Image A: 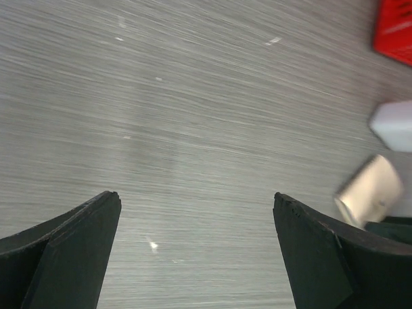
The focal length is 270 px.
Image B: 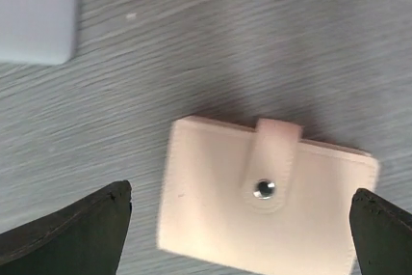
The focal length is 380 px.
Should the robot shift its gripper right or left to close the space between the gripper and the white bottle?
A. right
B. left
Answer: B
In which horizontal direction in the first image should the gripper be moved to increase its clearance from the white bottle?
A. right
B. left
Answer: B
